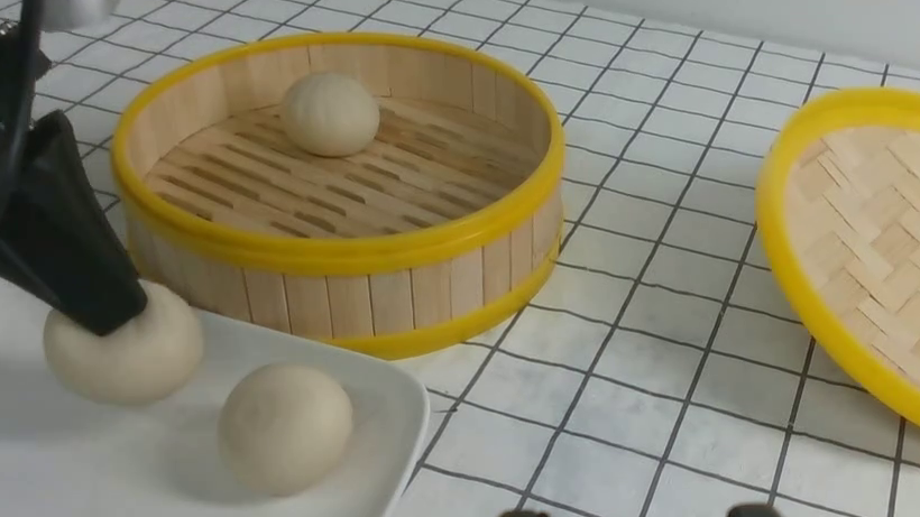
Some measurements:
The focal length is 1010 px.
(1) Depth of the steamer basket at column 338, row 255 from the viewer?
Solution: ~43.9 centimeters
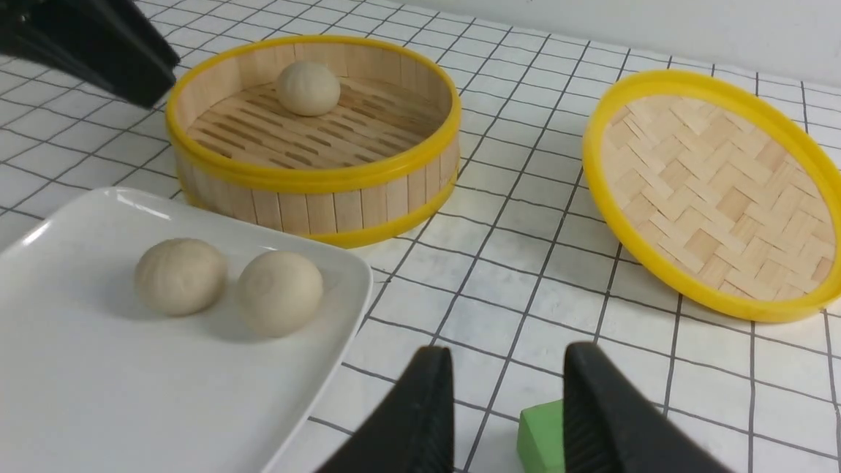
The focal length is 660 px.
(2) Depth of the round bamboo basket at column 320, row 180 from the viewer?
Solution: ~44.0 centimeters
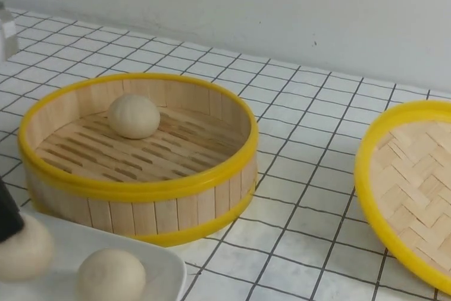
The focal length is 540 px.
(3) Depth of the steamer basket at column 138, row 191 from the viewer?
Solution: ~44.0 centimeters
